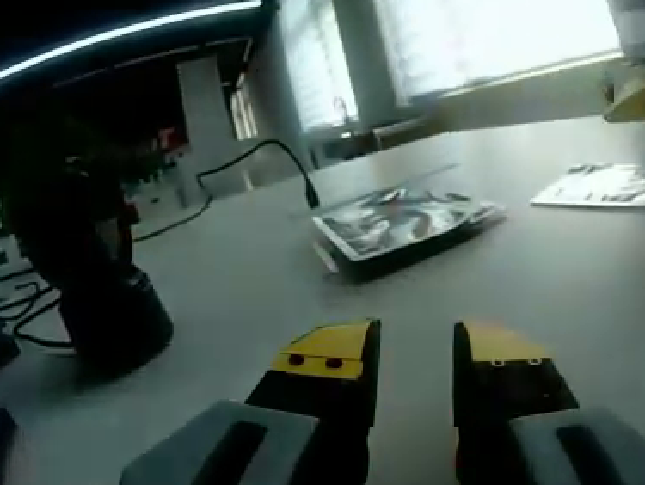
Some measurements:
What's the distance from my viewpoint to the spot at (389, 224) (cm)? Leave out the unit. 35.4
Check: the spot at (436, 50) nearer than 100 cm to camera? no
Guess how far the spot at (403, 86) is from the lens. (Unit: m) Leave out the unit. 2.051
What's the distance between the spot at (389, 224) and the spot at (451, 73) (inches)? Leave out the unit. 64.5
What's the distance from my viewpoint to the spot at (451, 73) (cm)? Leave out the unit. 163.2
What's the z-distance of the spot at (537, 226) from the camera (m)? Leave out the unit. 0.262
